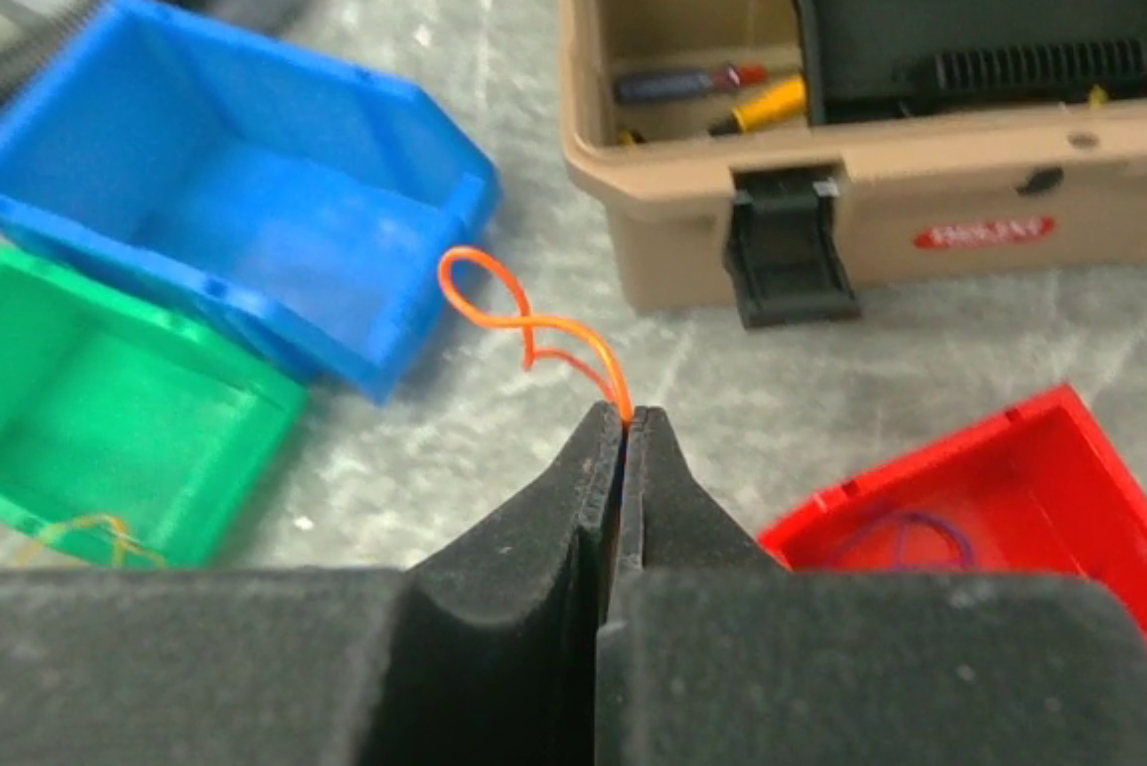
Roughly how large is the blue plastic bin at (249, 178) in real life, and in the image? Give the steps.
True size ~ 24.3 cm
Opposite edges: (36, 80), (435, 270)
Size in the image = sqrt((435 - 36)**2 + (270 - 80)**2) = 442 px
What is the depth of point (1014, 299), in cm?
52.9
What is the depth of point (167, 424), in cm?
49.8
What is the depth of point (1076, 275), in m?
0.535
